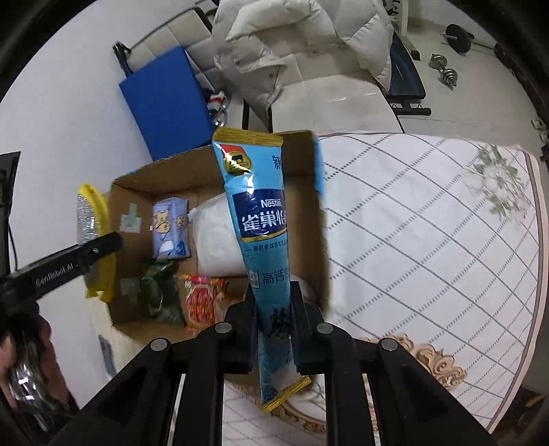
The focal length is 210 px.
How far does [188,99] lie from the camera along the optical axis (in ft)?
1.95

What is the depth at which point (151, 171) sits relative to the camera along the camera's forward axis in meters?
0.25

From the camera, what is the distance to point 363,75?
1.754ft

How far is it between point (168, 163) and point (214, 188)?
9.6 centimetres

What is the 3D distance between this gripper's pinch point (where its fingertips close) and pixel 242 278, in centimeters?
15.6

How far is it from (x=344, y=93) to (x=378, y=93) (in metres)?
0.12

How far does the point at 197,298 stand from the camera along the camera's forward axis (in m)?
0.28

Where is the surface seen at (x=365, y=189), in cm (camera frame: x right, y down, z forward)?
(12.4, -5.8, 25.7)

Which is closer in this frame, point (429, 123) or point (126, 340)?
point (126, 340)

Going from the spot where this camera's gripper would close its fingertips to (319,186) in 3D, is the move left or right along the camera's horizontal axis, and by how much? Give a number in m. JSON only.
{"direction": "right", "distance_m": 0.037}

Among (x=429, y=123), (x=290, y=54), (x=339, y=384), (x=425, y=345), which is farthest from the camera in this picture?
(x=429, y=123)

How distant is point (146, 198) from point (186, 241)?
0.14 meters

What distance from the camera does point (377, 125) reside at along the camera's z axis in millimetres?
530

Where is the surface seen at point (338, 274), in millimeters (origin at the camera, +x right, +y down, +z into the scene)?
(85, 54, 261)

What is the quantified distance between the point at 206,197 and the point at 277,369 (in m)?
0.28

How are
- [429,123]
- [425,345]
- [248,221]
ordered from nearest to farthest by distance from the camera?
[248,221], [425,345], [429,123]

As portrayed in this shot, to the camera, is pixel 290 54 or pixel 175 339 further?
pixel 290 54

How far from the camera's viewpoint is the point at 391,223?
0.24m

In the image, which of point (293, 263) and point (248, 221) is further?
point (293, 263)

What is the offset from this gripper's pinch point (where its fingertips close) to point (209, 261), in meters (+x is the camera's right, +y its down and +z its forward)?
(-0.082, 0.000, 0.132)

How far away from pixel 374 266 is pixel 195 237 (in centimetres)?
23.6

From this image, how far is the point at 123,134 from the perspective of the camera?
596mm

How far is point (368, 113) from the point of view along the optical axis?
0.54m

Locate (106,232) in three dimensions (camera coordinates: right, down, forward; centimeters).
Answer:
(-19.0, 0.0, 18.7)

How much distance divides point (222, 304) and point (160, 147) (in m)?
0.72

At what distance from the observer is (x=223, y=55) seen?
1.539ft

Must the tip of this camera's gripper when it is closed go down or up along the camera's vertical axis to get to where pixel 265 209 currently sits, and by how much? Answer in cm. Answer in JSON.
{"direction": "up", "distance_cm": 4.5}
